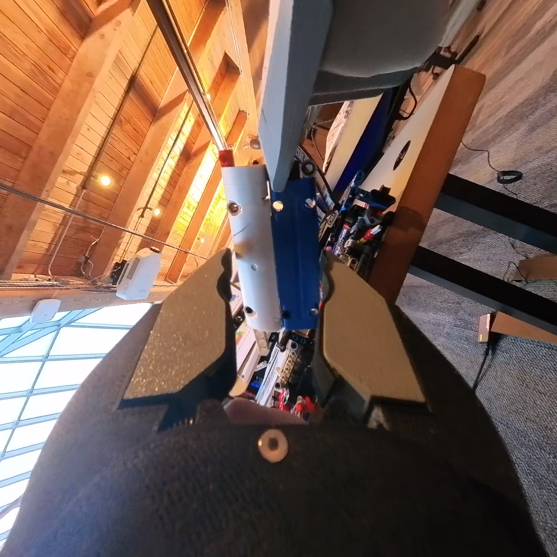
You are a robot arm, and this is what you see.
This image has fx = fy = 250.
- Could you estimate how far point (156, 114) is from the camera?
- From the viewpoint of this photo, point (156, 114) is 3.59 meters away.
- the depth at point (414, 87)?
- The depth of point (414, 87) is 2.77 meters.
- Which object has the greater depth, point (472, 326) or point (25, 147)?
- Between point (472, 326) and point (25, 147), the more distant from the lens is point (25, 147).
